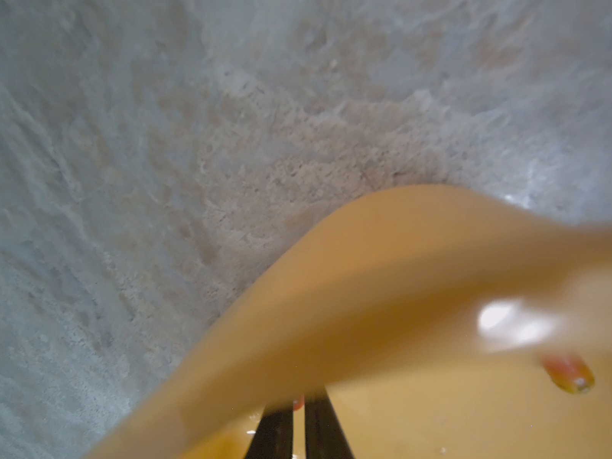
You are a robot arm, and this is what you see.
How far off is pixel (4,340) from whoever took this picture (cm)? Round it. I'd estimate 12 centimetres.
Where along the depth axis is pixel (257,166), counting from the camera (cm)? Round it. 7 centimetres.
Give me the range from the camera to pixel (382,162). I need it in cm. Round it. Roughly 7 centimetres.
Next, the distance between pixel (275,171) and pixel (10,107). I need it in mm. 80 millimetres or so.
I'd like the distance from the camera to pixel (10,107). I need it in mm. Depth: 75 millimetres.
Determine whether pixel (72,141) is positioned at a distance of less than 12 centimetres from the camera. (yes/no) yes
